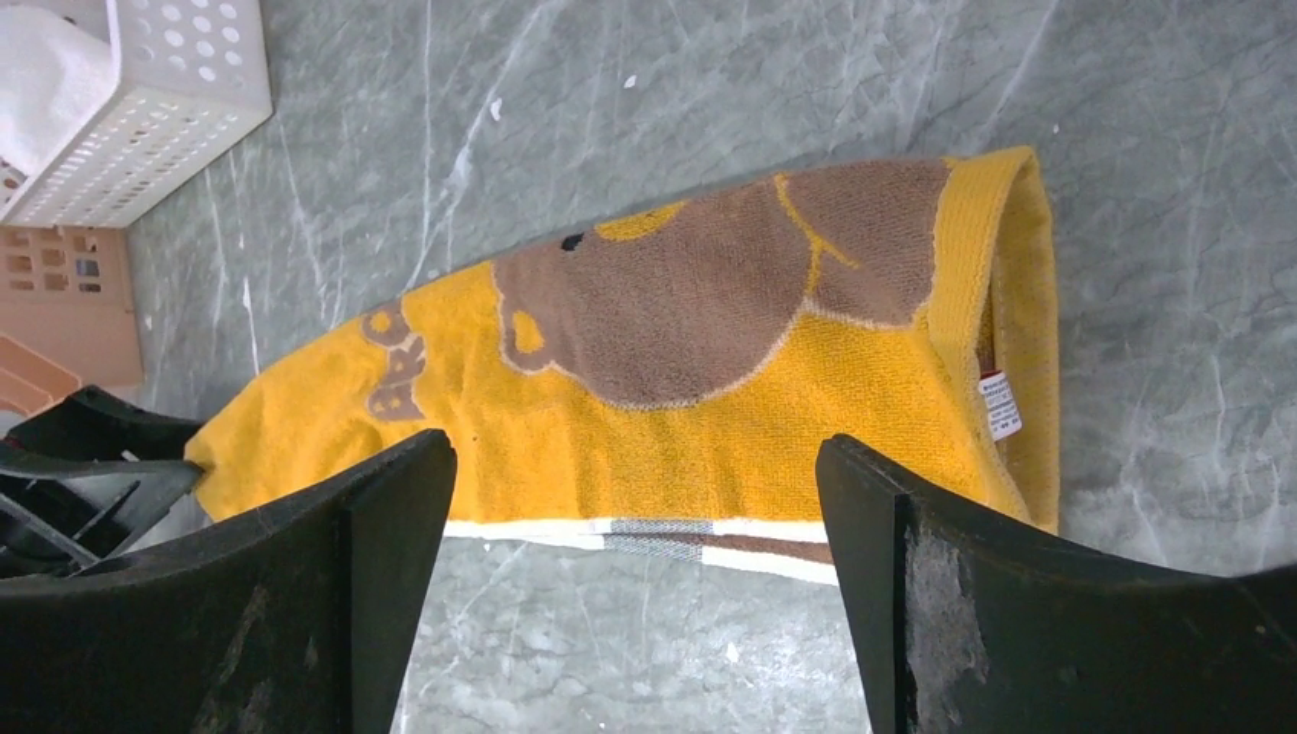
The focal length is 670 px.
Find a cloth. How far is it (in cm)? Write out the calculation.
Location: (637, 363)
Edges: (604, 223), (648, 552)
Apparent span = sqrt((648 - 604)^2 + (552 - 223)^2) = 332 px
Actual span ≈ 12.8 cm
Depth = focal length * actual span / apparent span = 670 * 12.8 / 332 = 25.8 cm
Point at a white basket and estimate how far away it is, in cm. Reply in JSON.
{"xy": [187, 106], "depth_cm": 37.8}
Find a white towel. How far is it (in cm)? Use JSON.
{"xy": [55, 61], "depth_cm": 47.8}
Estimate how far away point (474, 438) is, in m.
0.298
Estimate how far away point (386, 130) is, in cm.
34.9
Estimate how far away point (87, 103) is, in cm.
47.5
